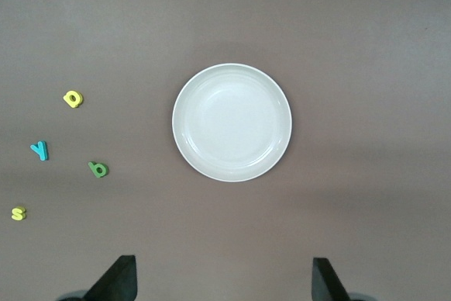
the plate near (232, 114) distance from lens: 20.3 in.
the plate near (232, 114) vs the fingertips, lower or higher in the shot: Higher.
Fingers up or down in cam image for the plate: Up.
